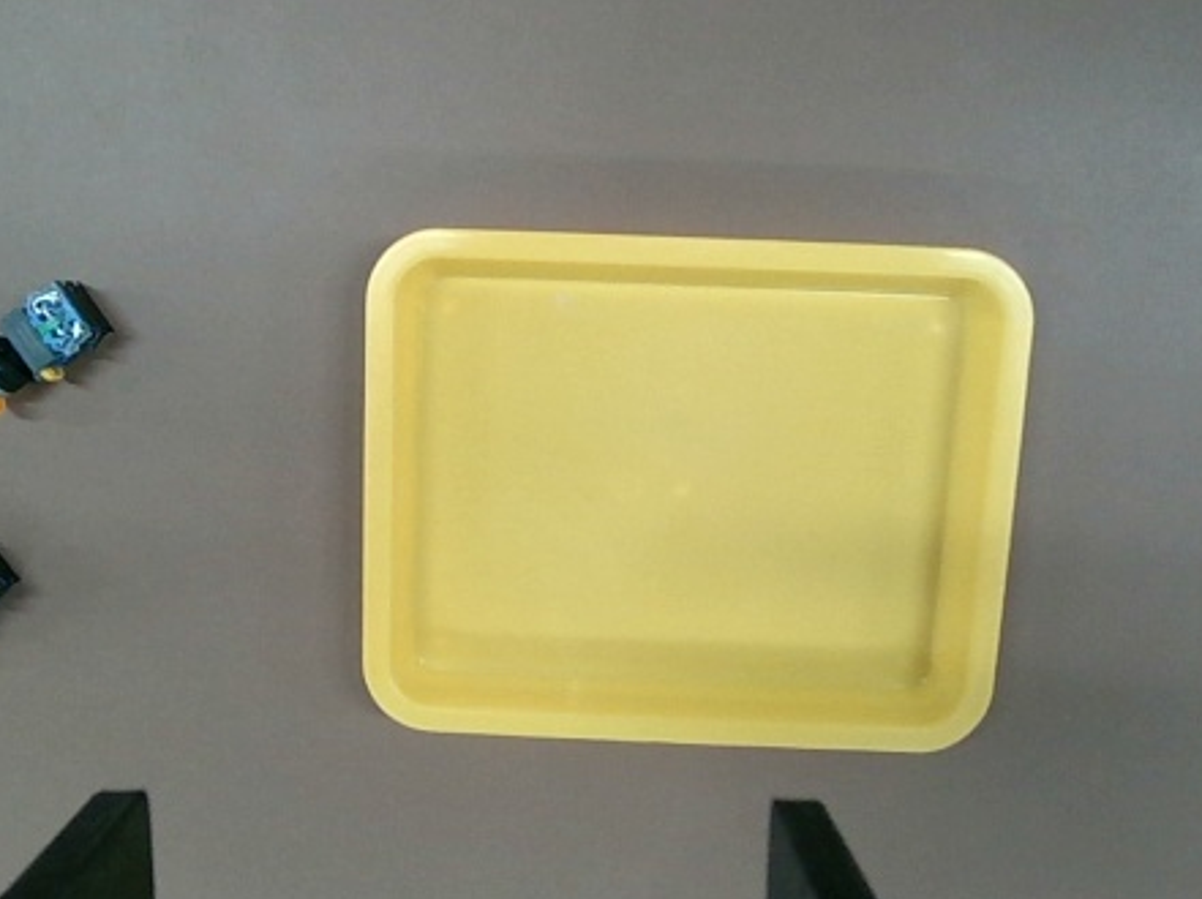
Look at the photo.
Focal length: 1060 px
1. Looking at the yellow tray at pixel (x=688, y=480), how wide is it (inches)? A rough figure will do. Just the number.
13
